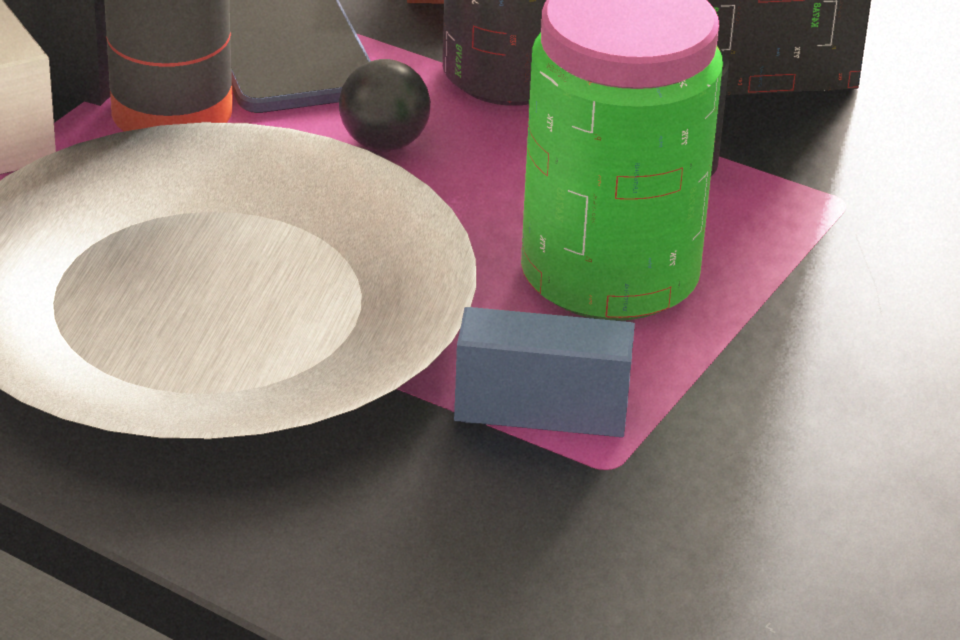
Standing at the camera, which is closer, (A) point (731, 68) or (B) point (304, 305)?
(B) point (304, 305)

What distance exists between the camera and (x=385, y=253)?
44.00 inches

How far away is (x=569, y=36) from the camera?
3.383 ft

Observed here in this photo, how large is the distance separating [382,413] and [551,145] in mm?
131

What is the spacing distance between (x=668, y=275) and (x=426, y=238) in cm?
10.9

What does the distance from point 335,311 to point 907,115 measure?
1.060 feet

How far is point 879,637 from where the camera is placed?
94.8 cm

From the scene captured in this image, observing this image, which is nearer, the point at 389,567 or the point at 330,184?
the point at 389,567

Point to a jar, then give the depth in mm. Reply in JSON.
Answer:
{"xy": [620, 153], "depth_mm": 1042}

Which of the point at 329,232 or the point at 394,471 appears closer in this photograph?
the point at 394,471

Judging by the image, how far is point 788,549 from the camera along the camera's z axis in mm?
986

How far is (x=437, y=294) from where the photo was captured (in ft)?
3.555

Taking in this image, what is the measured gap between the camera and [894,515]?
1.004 metres

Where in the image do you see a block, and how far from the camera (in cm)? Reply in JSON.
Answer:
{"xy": [543, 371], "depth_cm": 101.9}

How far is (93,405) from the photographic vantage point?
3.336ft

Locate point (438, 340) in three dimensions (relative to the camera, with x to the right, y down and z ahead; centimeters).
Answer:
(-1.7, 0.8, 105.1)

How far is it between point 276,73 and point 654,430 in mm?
306

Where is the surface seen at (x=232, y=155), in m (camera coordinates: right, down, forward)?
(-0.113, -0.075, 1.166)

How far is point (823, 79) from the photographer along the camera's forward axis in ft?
4.113
